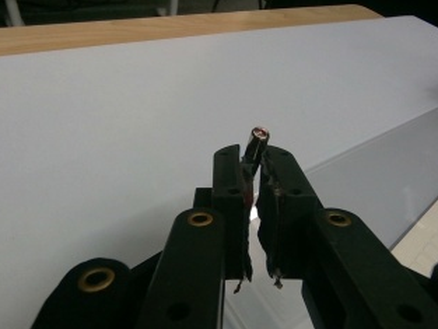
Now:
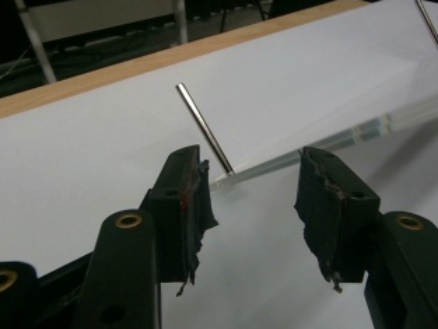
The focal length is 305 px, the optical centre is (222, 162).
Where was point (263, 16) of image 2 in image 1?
[261, 1]
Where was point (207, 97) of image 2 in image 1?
[197, 93]
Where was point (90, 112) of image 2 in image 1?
[37, 83]
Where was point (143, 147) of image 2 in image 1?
[101, 150]
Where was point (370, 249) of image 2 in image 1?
on the gripper
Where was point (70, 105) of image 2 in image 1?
[11, 67]
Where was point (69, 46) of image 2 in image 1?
out of view
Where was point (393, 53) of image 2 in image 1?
[409, 82]
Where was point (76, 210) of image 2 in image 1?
out of view
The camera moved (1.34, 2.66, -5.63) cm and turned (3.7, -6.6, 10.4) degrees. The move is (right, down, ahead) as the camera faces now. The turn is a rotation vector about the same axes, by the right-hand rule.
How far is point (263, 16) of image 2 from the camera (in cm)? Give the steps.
Match in image 1: (261, 1)
Lens distortion: small
With the camera's turn undone = (261, 1) rotated by (-3.7, 6.6, -10.4) degrees = (268, 16)
Shift in x = 268 − 263 = 5 px, too small to triangulate
Depth by eye ≈ 221.3 cm
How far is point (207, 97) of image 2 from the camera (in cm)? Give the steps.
Match in image 1: (197, 93)
Lens distortion: small
With the camera's turn undone = (197, 93) rotated by (-3.7, 6.6, -10.4) degrees = (222, 116)
Shift in y = 116 − 97 = 19 px
Pixels from centre = 116 − 162 = -46 px
Depth = (focal length × move down − pixels from centre × move ahead) ÷ shift = (305 × 2.66 − (-46) × (-5.63)) ÷ 19 = (811.3 − 258.98) ÷ 19 = 552.32 ÷ 19 = 29.1 cm
